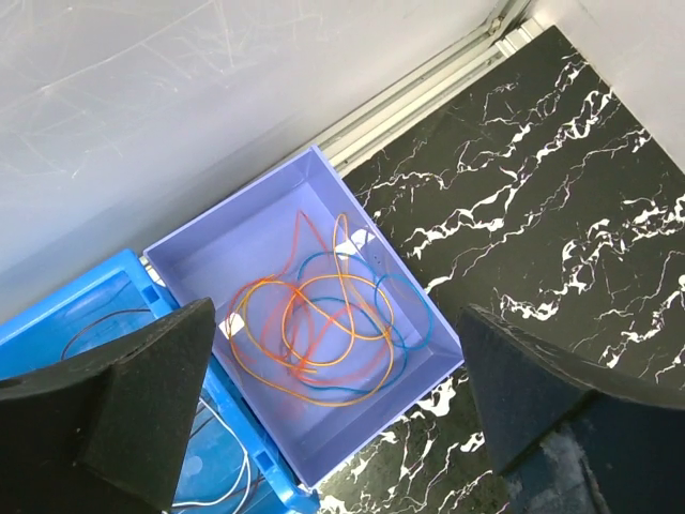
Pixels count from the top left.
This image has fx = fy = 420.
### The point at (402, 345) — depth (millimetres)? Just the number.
411

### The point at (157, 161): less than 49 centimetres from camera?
yes

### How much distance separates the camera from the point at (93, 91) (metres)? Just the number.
0.217

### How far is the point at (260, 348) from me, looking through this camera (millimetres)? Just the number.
390

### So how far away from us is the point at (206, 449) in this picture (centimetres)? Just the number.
36.6

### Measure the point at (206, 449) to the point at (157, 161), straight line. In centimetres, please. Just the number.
24.8

